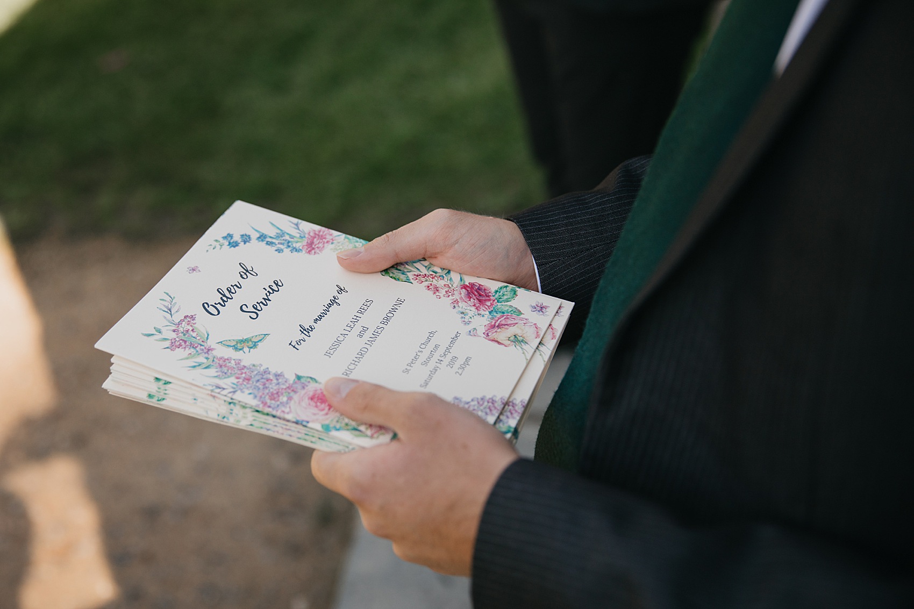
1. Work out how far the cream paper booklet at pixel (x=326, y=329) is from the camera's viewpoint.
~0.443 meters
